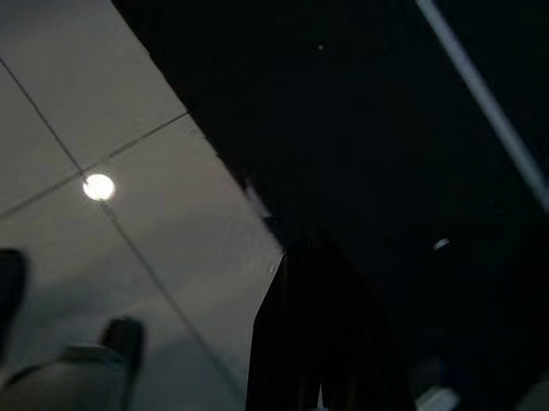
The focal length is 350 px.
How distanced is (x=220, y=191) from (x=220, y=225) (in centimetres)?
5.9

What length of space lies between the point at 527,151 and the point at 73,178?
93.6 centimetres

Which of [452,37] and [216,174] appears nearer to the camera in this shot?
[216,174]

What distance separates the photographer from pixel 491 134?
31.30 inches

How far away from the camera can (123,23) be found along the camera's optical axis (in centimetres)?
60.5

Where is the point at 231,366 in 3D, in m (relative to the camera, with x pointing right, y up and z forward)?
(-0.075, -0.276, 0.595)

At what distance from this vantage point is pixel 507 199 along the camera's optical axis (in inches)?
31.55

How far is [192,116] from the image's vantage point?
61.2 cm

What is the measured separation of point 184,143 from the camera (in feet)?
1.991

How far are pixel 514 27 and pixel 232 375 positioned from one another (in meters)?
0.972

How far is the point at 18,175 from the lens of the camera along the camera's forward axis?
0.558 meters

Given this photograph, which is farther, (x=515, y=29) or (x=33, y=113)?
(x=515, y=29)

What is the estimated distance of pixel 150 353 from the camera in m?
0.574

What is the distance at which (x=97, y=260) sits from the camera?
569mm

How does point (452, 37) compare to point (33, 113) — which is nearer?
point (33, 113)

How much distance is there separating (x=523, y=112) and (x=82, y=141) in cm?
92.3

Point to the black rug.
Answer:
(361, 112)

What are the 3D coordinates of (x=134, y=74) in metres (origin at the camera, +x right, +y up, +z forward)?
(-0.240, 0.218, 0.601)
